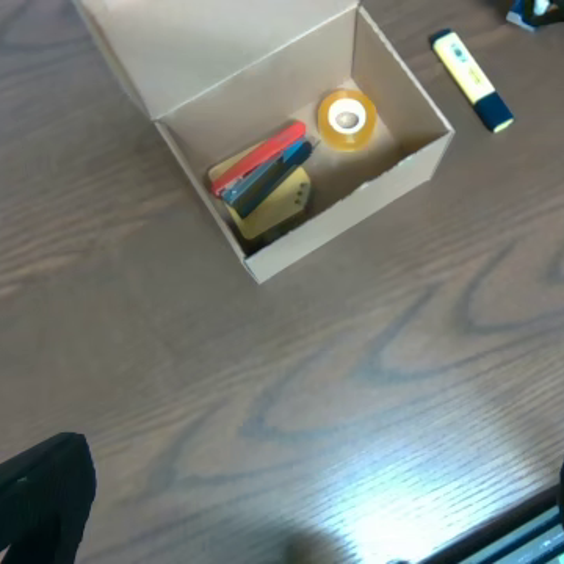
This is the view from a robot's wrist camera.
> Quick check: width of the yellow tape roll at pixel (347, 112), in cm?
Around 5.6 centimeters across.
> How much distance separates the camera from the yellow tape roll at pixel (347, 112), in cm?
It's 48.7 centimeters away.
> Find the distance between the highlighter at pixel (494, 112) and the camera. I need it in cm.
48.3 centimeters from the camera.
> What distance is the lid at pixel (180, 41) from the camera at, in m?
It's 0.414 meters away.
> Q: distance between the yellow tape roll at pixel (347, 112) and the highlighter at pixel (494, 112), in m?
About 0.140 meters, straight-line.
